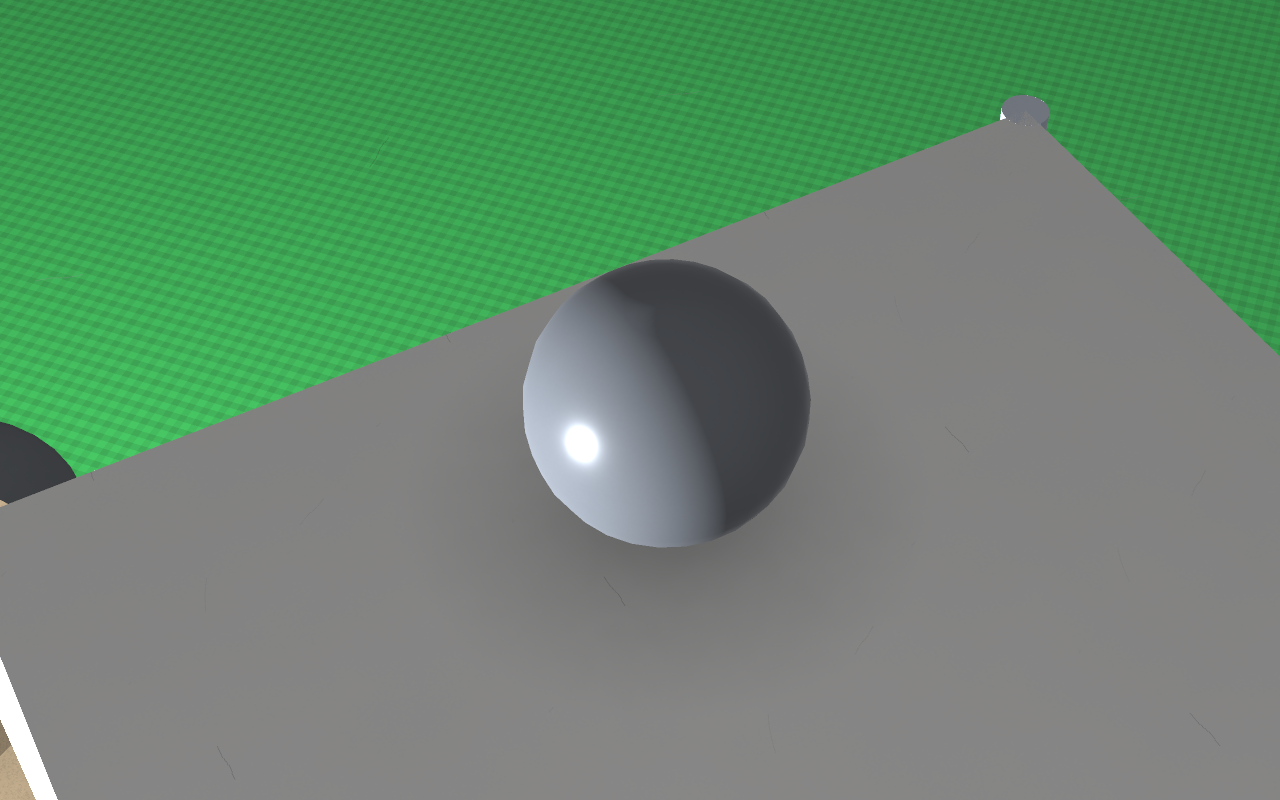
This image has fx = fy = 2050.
The spot at 808,282 is less than 300 mm from camera, true?
no
Need the closer of the spot at 1207,279 and the ball at 666,403 to the camera.
the ball at 666,403
How much distance lies between the spot at 775,287 and the ball at 666,403, point to point (millimeters)?
114 mm
What depth would a depth sensor at the camera report for the spot at 1,750 (millimeters)?
1083 mm
What's the depth to the spot at 32,446 (millimeters)?
1209 mm
How far is the spot at 775,287 from where the picture was taken (millimeters)?
547 mm
How far does the spot at 573,369 lie from the point of view of this shot (millimeters)?
450 mm
How far is the spot at 319,614 from where the picture was taken (millimeters)?
477 mm
